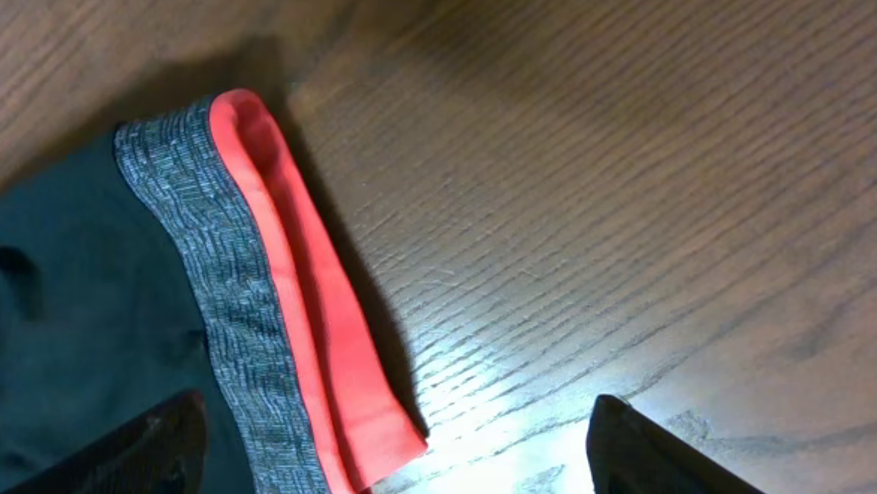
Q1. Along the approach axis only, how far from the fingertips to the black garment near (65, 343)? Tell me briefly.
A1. Estimated 4.6in.

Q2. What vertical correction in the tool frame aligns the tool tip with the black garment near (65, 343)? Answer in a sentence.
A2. Go 2.4in down.

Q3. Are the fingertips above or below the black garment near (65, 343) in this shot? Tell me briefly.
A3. In the shot, the fingertips are below the black garment near (65, 343).

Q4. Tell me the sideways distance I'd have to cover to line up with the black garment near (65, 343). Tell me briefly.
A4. Just about 6.2in left.

